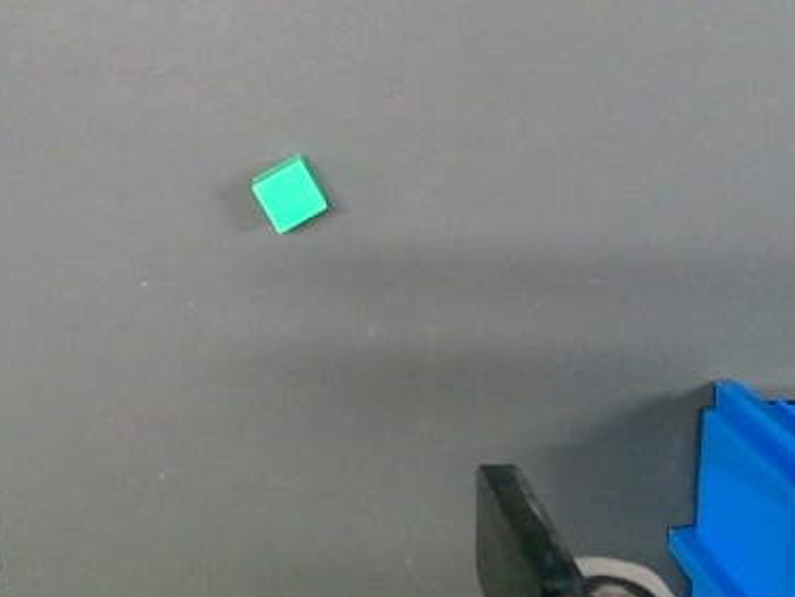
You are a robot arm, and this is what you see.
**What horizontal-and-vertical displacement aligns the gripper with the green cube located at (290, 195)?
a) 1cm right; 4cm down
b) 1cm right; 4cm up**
b)

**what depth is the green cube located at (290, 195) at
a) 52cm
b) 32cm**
a)

